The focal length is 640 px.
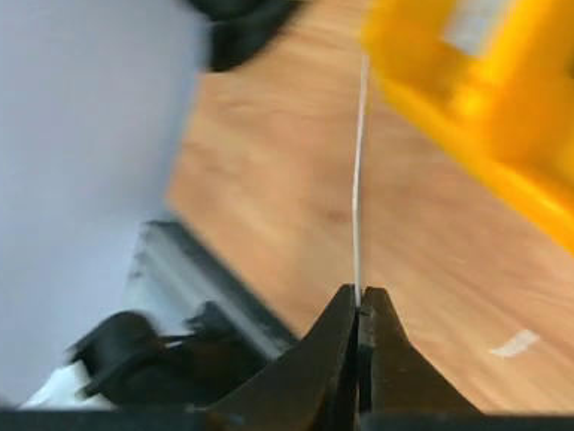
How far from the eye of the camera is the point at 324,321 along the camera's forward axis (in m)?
0.120

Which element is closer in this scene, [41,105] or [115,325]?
[115,325]

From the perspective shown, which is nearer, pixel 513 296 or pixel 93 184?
pixel 513 296

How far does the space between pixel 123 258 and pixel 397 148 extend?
0.505m

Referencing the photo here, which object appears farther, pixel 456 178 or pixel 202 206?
pixel 202 206

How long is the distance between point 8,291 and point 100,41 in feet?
1.062

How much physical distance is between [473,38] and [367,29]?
72 millimetres

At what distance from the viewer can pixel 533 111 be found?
352 millimetres

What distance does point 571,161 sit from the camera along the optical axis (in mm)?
366

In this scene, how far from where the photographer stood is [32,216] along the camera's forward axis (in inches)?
32.21

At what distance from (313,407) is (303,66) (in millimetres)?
578

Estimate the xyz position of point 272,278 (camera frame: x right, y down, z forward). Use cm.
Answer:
(-1.2, 6.0, 63.0)

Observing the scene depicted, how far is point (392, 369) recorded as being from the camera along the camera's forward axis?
0.092 metres

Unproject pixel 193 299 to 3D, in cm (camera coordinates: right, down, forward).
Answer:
(-10.4, 9.6, 76.3)

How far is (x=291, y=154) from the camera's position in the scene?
0.629 meters

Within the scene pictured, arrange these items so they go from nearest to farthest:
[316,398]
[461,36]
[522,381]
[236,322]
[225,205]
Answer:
1. [316,398]
2. [522,381]
3. [461,36]
4. [236,322]
5. [225,205]

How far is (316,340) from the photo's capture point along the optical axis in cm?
10.7

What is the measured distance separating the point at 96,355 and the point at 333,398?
1.686 feet

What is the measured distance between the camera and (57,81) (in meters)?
0.773

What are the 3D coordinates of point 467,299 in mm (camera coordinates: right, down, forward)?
(124, 57, 425)

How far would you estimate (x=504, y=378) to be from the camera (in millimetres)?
392

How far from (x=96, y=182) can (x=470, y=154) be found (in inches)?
22.55

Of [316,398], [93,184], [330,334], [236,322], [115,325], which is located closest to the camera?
[316,398]
